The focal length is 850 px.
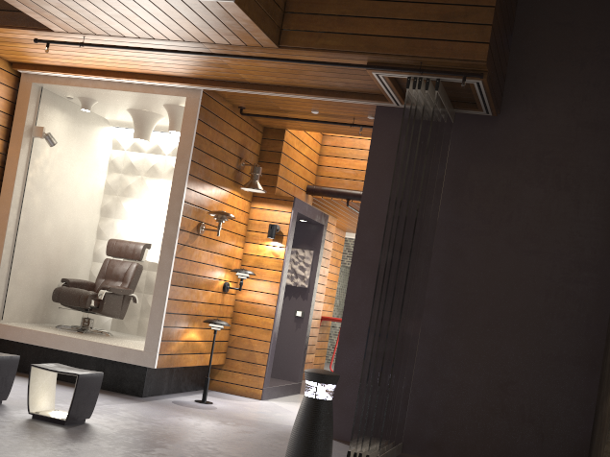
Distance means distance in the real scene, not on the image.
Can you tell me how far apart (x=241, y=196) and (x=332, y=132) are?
1.23 metres

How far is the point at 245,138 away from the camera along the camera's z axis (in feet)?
30.7

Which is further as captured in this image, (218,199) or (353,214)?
(353,214)

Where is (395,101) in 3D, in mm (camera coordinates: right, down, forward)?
(778, -1092, 7383)

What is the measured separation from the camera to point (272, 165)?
32.0 ft

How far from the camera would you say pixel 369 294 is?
761cm

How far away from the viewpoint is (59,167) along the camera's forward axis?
30.7ft

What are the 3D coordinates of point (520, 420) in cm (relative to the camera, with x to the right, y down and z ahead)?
(182, 163, 709)

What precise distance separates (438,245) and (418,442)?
1.73 metres

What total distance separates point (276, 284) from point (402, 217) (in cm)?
327

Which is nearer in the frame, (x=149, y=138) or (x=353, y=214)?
(x=149, y=138)

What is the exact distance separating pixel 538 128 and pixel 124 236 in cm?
507

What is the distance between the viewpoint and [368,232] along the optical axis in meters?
7.69

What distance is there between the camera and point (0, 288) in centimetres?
864

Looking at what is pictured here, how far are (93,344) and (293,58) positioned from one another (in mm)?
3421

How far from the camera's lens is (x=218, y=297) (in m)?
9.20

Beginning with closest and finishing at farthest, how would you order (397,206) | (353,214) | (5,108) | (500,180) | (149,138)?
1. (397,206)
2. (500,180)
3. (5,108)
4. (149,138)
5. (353,214)

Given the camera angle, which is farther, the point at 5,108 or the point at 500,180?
the point at 5,108

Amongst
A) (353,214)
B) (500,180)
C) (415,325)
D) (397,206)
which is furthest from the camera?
(353,214)

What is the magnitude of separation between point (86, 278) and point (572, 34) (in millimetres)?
6052

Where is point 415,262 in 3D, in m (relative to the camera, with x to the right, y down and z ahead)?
(0.86, 0.26, 6.57)

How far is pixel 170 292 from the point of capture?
26.6 feet

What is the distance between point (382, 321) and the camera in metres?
6.36
